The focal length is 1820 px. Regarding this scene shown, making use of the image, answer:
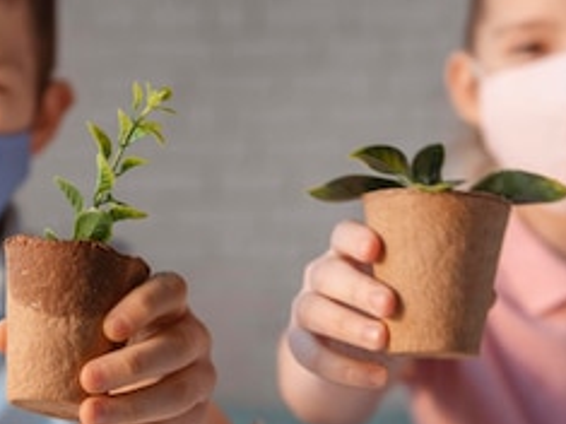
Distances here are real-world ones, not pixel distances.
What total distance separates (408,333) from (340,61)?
4.37 meters

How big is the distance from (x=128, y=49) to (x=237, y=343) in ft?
11.0

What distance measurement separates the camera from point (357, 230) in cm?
116

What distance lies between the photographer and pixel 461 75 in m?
2.03

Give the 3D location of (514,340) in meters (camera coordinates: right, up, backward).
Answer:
(0.25, -0.14, -1.95)

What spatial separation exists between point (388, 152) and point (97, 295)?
0.72 ft

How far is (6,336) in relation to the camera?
3.45 ft

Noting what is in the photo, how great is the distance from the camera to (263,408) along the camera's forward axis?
2132 mm

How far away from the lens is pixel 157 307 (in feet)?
3.39

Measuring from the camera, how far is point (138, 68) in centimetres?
543

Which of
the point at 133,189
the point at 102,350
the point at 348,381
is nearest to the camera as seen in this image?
the point at 102,350

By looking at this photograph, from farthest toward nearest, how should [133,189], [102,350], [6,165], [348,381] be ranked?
[133,189]
[6,165]
[348,381]
[102,350]

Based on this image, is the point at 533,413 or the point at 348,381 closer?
the point at 348,381

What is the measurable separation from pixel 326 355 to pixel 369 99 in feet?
13.8

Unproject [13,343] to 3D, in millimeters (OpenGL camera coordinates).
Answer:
(-150, -73, -1004)

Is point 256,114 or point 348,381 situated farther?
point 256,114

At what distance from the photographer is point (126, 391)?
1064mm

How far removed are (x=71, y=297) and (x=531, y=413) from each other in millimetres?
1038

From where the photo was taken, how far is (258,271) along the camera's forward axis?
533cm

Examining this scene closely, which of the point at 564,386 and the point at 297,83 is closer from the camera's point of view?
the point at 564,386

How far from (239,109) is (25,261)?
4.45 meters

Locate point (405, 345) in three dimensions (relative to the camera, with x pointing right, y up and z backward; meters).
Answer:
(0.08, -0.08, -1.12)

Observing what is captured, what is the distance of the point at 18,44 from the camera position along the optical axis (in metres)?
1.80
